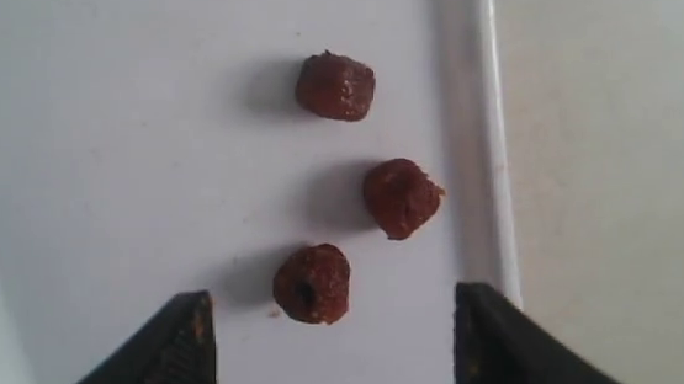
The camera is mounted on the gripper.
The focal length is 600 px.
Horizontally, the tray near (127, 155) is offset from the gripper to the left.
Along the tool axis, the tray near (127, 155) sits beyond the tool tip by 8.8 cm.
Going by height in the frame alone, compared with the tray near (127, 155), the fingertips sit lower.
